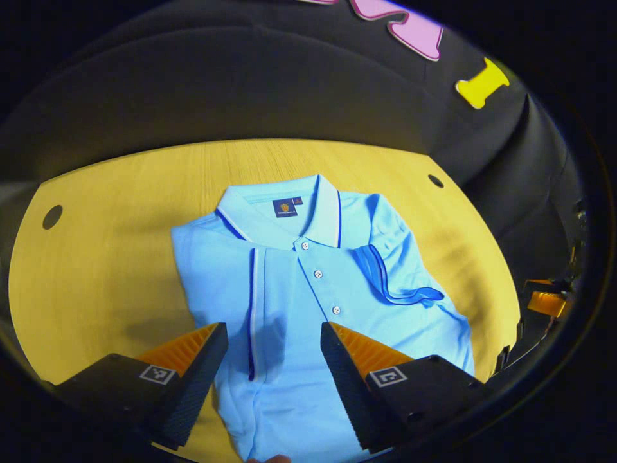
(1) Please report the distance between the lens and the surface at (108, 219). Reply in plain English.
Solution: The estimated depth of the surface at (108, 219) from the camera is 18.0 centimeters.
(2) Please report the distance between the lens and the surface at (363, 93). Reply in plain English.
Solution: The estimated depth of the surface at (363, 93) from the camera is 26.4 centimeters.
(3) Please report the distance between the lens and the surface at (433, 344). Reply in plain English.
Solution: The estimated depth of the surface at (433, 344) from the camera is 19.1 centimeters.
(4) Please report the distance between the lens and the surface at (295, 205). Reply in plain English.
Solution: The estimated depth of the surface at (295, 205) from the camera is 26.7 centimeters.
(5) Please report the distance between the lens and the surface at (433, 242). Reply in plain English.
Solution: The estimated depth of the surface at (433, 242) from the camera is 30.8 centimeters.
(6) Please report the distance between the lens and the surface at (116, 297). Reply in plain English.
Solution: The estimated depth of the surface at (116, 297) from the camera is 13.3 centimeters.
